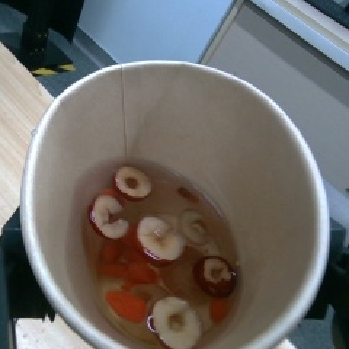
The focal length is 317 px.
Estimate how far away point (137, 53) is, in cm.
165.2
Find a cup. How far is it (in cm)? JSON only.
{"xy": [173, 204], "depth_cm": 12.5}
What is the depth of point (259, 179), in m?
0.10
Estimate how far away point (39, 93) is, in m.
0.51
